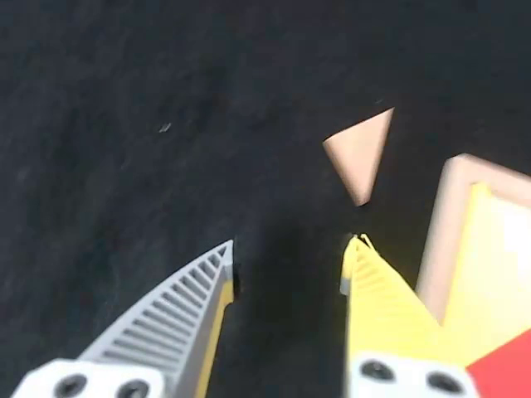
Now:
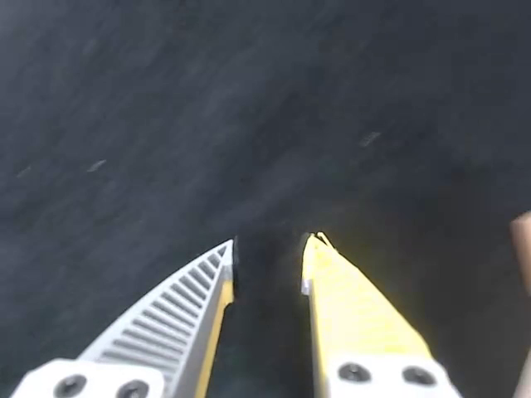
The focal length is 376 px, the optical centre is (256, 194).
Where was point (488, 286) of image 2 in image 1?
[326, 209]
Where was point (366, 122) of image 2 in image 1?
[161, 109]
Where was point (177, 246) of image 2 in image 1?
[21, 291]
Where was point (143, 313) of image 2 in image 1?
on the gripper
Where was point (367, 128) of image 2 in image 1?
[165, 115]
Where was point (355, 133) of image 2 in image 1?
[155, 124]
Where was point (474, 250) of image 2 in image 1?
[302, 183]
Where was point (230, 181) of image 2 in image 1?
[50, 213]
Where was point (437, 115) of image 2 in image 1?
[226, 77]
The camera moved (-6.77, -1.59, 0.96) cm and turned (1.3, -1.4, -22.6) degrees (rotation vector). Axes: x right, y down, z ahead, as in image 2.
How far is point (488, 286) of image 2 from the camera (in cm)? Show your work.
Match in image 1: (326, 209)
Lens distortion: small
Without the rotation = (326, 209) rotated by (-1.3, 1.4, 22.6) degrees = (323, 245)
Disparity in x = 323 - 488 = -165 px
Pixels from centre = 323 - 256 = 67 px
Depth = (focal length · move right - pixels from centre · move ahead) / disparity = (376 · (-6.77) - 67 · 0.96) / (-165) = (-2545.52 - 64.32) / (-165) = -2609.84 / (-165) = 15.8 cm
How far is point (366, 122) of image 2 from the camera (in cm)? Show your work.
Match in image 1: (161, 109)
Lens distortion: small
Without the rotation = (161, 109) rotated by (-1.3, 1.4, 22.6) degrees = (209, 90)
Disparity in x = 209 - 366 = -157 px
Pixels from centre = 209 - 256 = -47 px
Depth = (focal length · move right - pixels from centre · move ahead) / disparity = (376 · (-6.77) - (-47) · 0.96) / (-157) = (-2545.52 - (-45.12)) / (-157) = -2500.4 / (-157) = 15.9 cm
